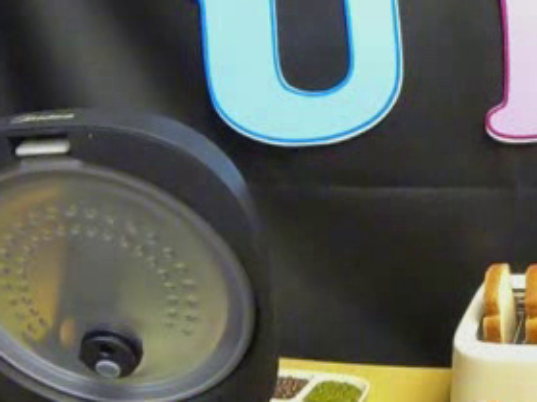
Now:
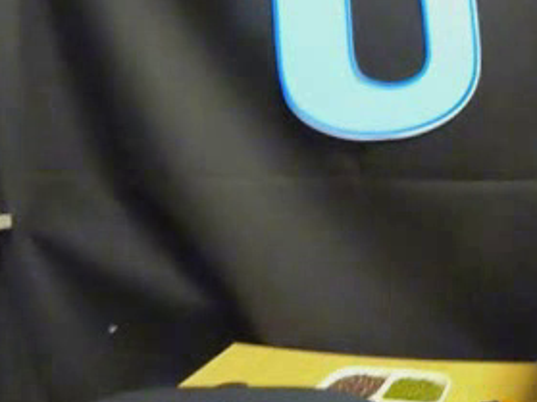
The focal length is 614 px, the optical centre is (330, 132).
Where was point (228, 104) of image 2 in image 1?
[159, 111]
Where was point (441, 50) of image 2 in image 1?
[365, 59]
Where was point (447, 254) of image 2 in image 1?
[370, 260]
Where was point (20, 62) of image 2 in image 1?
out of view
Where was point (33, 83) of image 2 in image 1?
out of view
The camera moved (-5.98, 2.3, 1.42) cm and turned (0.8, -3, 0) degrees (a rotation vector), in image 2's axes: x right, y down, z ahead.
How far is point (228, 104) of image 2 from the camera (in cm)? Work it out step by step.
Same point in image 1: (159, 111)
Lens distortion: too large to triangulate
Depth by eye ≈ 87.3 cm
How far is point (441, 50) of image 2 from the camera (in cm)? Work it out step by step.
Same point in image 1: (365, 59)
Lens distortion: too large to triangulate
Depth by eye ≈ 80.2 cm
